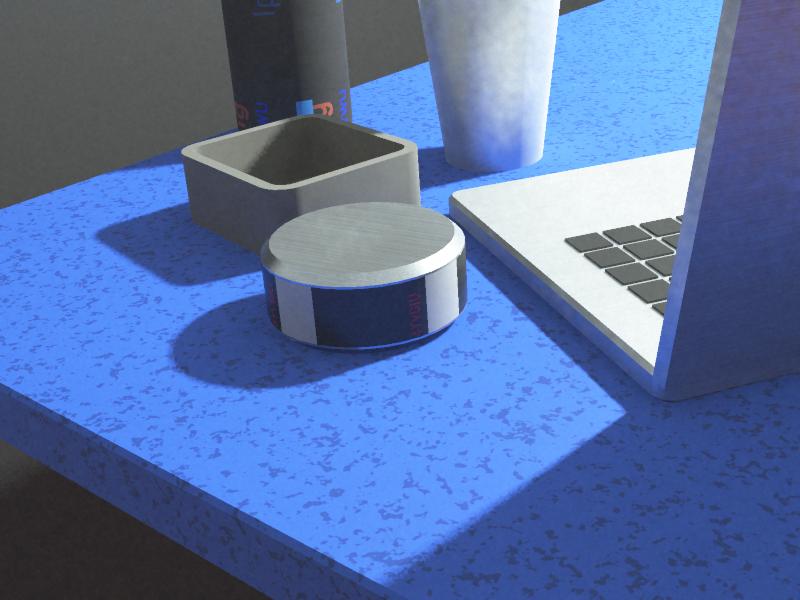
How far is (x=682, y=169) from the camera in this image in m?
0.576

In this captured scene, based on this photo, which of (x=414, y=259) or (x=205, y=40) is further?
(x=205, y=40)

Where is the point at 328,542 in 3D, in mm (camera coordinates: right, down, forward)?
(-21, 73, 335)

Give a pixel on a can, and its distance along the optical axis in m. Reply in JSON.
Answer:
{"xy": [365, 277], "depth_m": 0.426}

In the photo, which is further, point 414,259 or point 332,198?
point 332,198

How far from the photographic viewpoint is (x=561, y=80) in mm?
797

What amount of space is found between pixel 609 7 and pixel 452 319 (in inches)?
25.54

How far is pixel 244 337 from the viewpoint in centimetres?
46.2

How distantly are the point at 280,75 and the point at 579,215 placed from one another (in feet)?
0.763

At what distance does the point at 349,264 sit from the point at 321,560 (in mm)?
139

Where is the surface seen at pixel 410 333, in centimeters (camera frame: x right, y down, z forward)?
(0.4, 1.3, 43.8)

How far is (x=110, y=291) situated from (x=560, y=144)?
288 mm

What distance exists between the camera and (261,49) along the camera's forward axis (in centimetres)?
66.6

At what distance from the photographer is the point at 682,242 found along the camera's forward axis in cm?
35.4

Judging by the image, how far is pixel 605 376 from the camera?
0.413 metres

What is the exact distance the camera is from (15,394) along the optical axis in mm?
433

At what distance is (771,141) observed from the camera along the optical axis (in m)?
0.334

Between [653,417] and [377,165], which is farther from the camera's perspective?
[377,165]
